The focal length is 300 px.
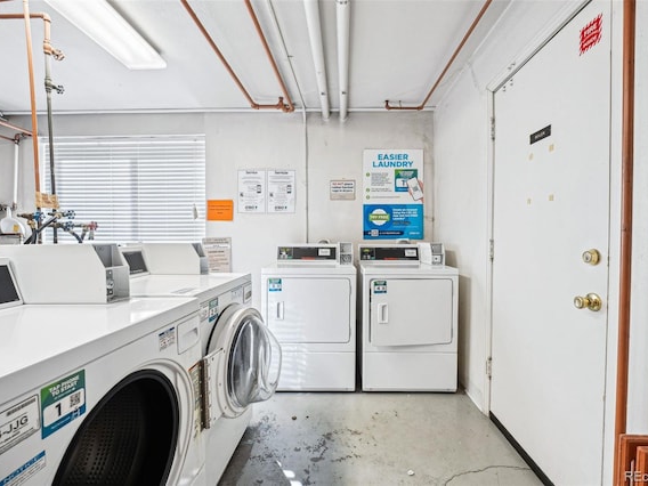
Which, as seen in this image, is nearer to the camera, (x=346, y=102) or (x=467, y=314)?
(x=467, y=314)

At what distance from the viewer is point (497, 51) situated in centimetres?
175

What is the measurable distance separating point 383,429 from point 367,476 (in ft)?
1.24

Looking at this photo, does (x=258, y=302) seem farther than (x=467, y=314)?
Yes

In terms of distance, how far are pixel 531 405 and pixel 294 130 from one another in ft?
9.11

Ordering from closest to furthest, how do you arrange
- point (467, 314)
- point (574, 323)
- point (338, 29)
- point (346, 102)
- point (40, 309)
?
1. point (40, 309)
2. point (574, 323)
3. point (338, 29)
4. point (467, 314)
5. point (346, 102)

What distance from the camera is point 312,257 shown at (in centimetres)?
261

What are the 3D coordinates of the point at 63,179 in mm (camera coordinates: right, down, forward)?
(-2664, -649, 3156)

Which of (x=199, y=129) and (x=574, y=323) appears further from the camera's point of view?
(x=199, y=129)

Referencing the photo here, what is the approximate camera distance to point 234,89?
103 inches

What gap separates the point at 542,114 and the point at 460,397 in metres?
1.90

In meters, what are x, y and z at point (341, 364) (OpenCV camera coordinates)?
(0.14, 0.90, 2.22)

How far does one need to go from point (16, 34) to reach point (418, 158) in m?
3.03

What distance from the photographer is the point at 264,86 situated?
2.54 metres

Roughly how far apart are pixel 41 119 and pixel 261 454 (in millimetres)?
3758

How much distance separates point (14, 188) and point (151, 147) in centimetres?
140

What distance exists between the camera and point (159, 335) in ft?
2.95

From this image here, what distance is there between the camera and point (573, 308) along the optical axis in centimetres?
119

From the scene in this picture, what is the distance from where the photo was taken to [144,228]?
10.3 feet

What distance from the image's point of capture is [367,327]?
2199 mm

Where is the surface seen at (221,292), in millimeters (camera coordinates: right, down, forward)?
(-467, 228, 1393)

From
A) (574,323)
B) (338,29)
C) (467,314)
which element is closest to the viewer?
(574,323)

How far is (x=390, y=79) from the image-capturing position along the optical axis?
236cm
